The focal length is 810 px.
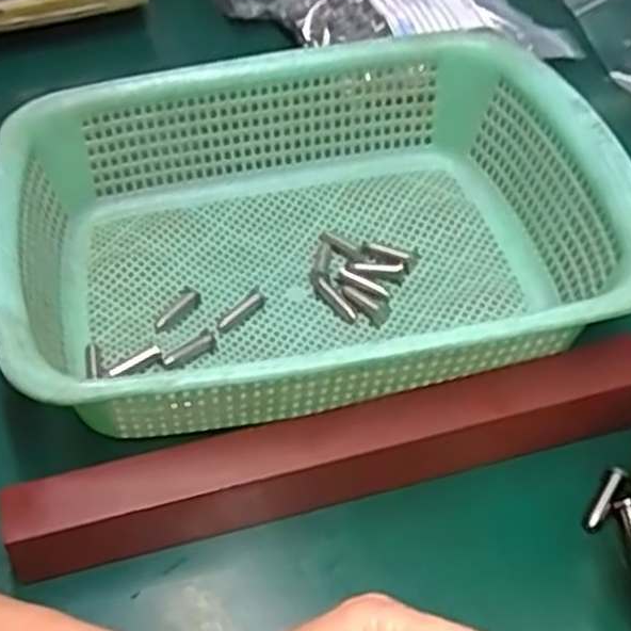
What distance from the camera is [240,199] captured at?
49.2cm

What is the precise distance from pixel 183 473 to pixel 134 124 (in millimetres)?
222

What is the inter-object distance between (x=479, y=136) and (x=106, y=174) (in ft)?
0.717

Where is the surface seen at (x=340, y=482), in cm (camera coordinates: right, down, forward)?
(1.0, 7.3, 35.4)

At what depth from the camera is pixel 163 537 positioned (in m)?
0.338

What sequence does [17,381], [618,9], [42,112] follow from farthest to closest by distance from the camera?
[618,9] > [42,112] > [17,381]

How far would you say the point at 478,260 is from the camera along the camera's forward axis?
18.37 inches

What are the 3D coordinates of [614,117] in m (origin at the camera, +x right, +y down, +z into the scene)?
(0.205, -0.136, 0.606)

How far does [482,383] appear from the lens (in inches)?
14.66

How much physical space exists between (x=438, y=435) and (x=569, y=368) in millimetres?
71

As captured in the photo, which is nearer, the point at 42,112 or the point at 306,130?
the point at 42,112

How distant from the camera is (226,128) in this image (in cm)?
47.8

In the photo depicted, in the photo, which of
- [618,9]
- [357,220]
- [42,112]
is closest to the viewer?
[42,112]

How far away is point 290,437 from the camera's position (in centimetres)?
34.8

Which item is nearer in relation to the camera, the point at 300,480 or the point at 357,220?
the point at 300,480

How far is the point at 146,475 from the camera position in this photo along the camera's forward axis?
1.073 feet

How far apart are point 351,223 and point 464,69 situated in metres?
0.104

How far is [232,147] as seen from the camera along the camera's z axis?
1.598 ft

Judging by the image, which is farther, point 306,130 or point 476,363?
point 306,130

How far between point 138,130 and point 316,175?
0.112 meters

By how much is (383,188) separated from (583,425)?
0.189m

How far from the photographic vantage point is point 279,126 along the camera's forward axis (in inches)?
19.16

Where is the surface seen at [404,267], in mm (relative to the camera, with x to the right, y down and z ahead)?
(47, -26, 458)
